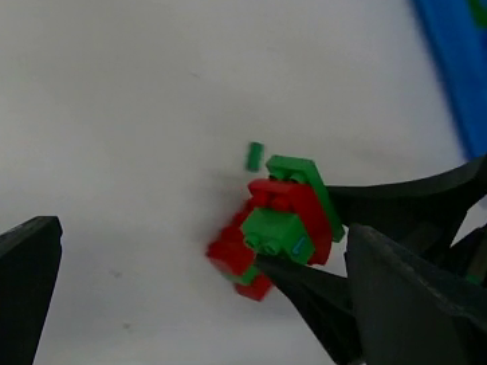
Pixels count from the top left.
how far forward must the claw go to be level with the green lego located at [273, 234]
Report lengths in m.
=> 0.080 m
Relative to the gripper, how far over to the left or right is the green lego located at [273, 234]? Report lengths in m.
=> right: 0.034 m
